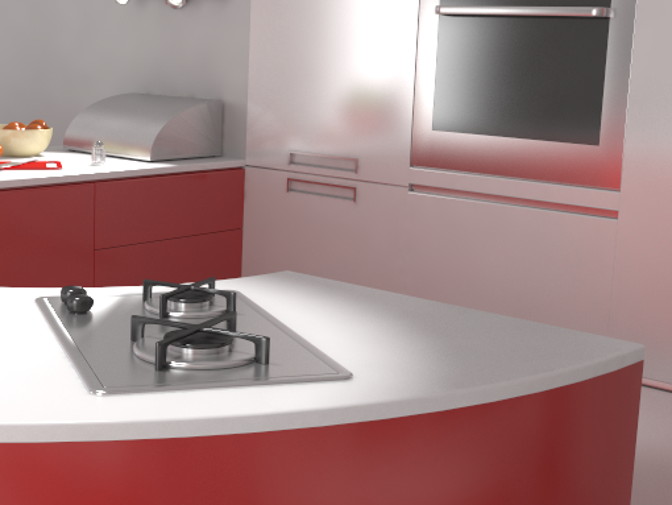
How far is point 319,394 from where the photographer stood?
126 centimetres

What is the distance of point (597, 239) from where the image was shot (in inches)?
114

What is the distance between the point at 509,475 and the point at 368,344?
23cm

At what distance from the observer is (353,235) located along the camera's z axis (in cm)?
334

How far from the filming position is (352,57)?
3.27 meters

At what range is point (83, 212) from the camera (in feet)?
10.1

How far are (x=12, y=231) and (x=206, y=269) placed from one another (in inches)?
29.0

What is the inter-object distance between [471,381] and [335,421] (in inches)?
7.6

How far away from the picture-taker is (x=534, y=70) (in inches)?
116

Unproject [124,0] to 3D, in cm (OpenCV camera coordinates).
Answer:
(-67, -79, 363)

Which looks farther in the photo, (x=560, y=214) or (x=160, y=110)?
(x=160, y=110)

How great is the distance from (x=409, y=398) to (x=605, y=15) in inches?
69.4

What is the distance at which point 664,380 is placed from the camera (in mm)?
2823

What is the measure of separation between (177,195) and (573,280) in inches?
45.0

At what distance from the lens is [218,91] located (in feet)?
11.8

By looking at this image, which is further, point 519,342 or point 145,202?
point 145,202

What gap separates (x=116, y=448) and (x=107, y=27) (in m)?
2.95

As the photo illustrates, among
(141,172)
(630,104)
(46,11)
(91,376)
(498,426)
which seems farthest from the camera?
(46,11)

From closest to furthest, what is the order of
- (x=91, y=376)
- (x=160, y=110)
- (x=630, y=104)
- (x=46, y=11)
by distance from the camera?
(x=91, y=376), (x=630, y=104), (x=160, y=110), (x=46, y=11)

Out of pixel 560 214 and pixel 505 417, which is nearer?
pixel 505 417

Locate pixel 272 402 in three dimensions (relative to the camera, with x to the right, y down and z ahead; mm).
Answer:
(-67, 157, 1223)

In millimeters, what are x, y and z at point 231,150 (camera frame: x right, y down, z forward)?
(-324, -313, 3591)

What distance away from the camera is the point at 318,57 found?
132 inches
